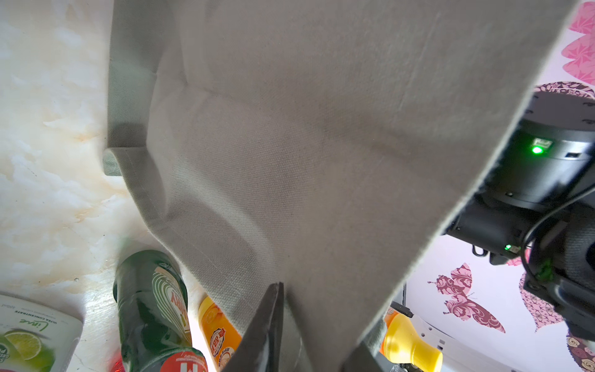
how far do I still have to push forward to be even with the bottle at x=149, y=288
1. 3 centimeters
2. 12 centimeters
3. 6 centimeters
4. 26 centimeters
3
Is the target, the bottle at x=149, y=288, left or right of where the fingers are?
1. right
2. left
2
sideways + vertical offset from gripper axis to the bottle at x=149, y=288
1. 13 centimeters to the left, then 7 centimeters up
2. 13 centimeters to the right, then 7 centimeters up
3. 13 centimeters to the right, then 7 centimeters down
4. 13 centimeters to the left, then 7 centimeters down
4
